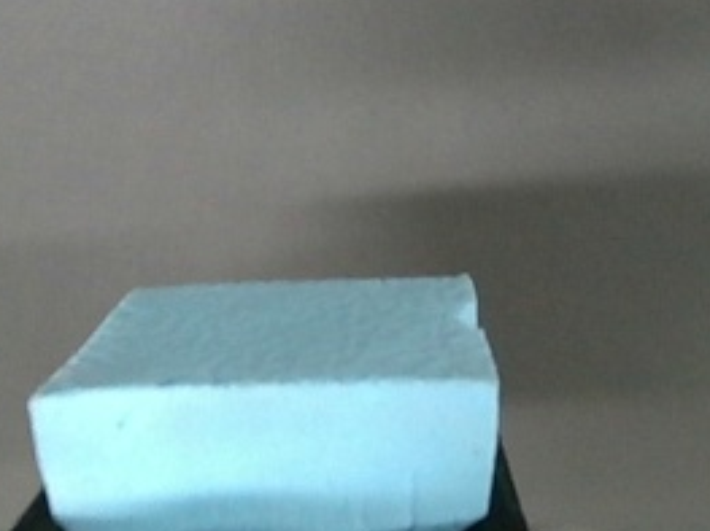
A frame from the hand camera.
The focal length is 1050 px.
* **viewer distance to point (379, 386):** 4.9 in
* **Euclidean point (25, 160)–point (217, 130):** 2.1 in
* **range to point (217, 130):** 10.8 in
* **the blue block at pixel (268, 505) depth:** 5.0 in
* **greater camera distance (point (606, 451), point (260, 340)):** point (606, 451)
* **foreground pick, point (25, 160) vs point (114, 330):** point (114, 330)
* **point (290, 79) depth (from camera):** 10.5 in
